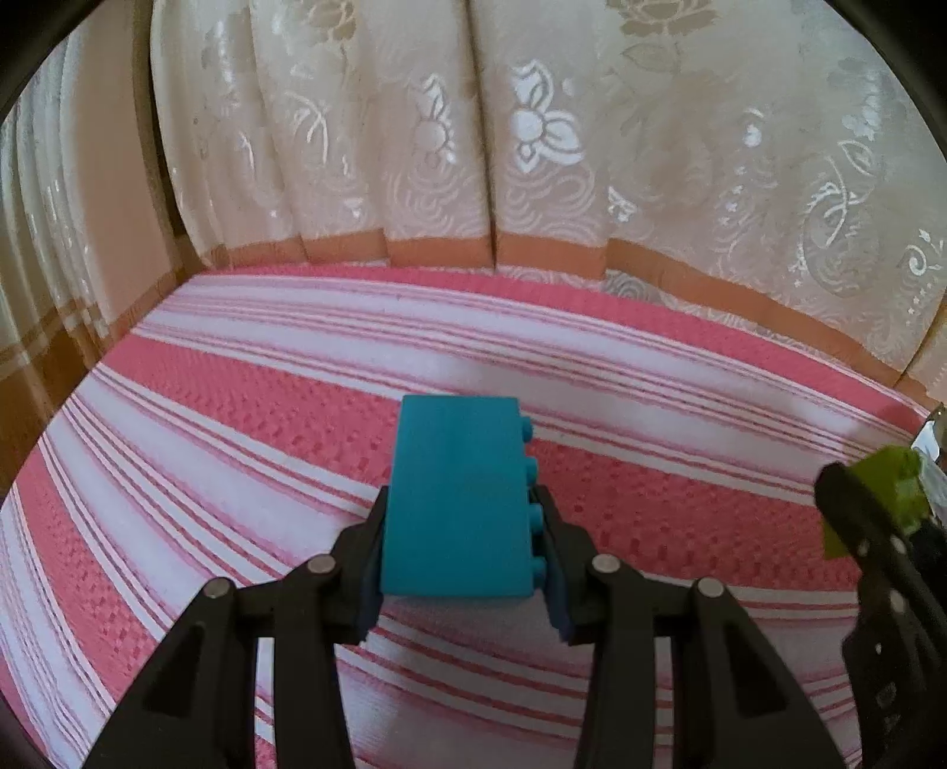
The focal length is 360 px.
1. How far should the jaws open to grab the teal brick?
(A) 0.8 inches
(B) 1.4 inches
B
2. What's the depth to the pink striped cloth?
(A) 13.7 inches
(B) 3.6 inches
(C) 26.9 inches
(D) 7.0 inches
D
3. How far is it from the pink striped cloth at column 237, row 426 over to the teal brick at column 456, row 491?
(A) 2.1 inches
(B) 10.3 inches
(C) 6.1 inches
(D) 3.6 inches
C
